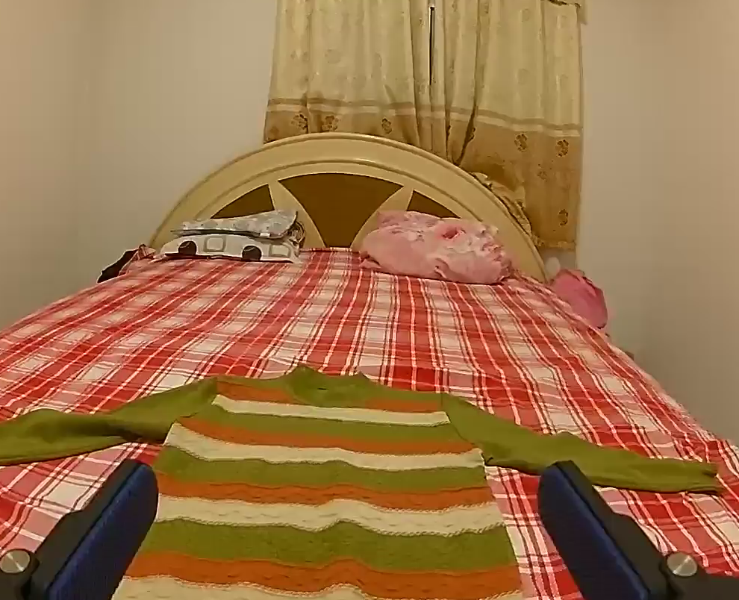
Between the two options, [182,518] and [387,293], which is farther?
[387,293]

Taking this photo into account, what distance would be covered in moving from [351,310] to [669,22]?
219.8 centimetres

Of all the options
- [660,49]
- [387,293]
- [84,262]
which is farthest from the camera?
[84,262]

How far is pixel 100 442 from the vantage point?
20.17 inches

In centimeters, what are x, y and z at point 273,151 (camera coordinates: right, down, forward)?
(-43.4, -69.2, 201.0)

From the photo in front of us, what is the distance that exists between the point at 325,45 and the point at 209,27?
0.626 metres

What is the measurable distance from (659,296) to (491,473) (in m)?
1.940

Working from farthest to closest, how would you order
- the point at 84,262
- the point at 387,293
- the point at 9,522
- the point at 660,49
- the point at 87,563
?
the point at 84,262
the point at 660,49
the point at 387,293
the point at 9,522
the point at 87,563

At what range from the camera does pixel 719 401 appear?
1.416 m

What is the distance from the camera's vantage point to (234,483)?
0.469 m

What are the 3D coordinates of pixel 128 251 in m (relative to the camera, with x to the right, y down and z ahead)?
(-1.263, -0.276, 2.179)

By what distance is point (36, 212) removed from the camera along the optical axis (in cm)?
177.2

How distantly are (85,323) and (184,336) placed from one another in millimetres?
303

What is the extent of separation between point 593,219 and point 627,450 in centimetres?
173.8

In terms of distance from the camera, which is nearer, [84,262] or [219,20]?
[219,20]

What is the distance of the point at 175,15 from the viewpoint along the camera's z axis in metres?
1.900

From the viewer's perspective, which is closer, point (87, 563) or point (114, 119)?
point (87, 563)

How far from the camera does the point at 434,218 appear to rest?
6.184 feet

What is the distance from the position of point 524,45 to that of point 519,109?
0.330 metres

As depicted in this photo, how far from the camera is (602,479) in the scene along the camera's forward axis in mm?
499

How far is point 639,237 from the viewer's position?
6.666 ft

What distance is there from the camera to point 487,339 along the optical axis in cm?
104.3

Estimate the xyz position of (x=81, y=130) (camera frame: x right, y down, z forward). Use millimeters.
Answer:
(-1544, -957, 2023)
